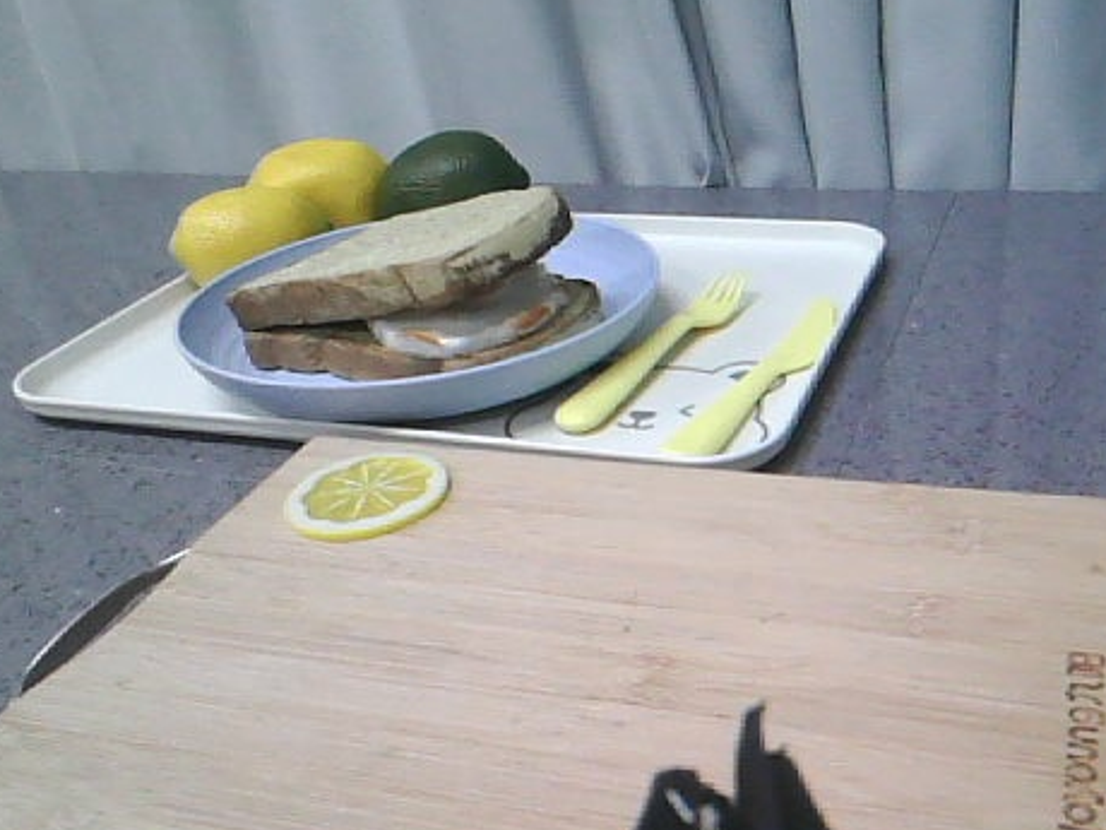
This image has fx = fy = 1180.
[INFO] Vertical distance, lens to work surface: 24 cm.
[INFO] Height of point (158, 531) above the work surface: 0 cm.
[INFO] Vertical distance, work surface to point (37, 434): 0 cm.
